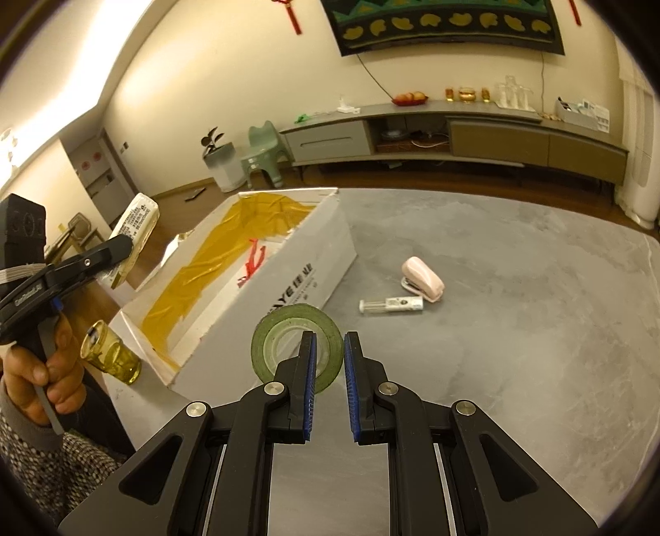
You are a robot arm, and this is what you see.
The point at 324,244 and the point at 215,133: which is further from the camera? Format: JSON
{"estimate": "point at 215,133"}
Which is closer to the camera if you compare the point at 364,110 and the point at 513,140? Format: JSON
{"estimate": "point at 513,140"}
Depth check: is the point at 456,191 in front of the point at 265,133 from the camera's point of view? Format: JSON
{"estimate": true}
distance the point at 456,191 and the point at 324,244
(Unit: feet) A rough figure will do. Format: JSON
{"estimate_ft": 4}
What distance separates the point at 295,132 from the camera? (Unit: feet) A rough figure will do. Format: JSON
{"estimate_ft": 5}
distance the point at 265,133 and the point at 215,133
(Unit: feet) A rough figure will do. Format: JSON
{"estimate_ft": 3}
